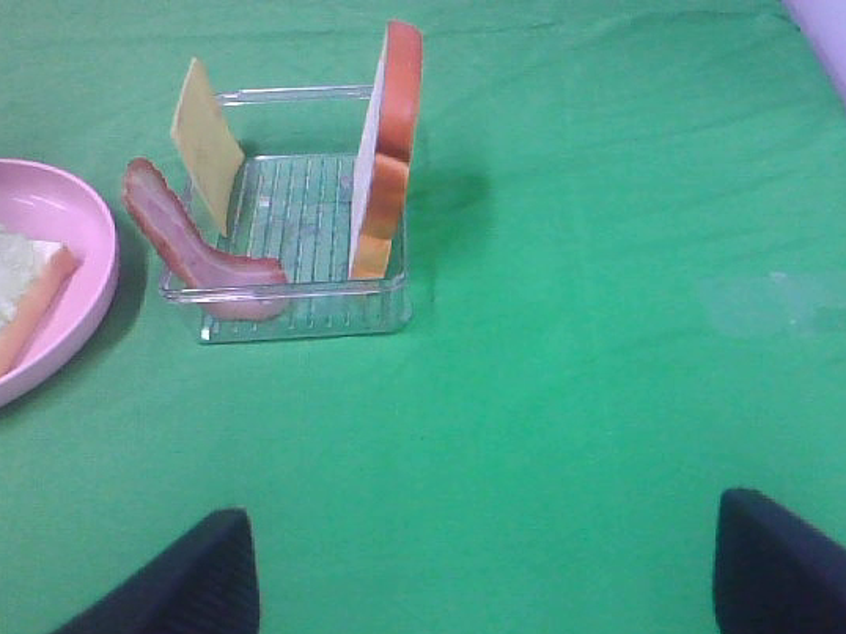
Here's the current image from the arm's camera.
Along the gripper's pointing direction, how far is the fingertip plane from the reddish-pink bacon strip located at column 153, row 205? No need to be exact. 32 cm
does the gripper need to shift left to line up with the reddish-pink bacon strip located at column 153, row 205 yes
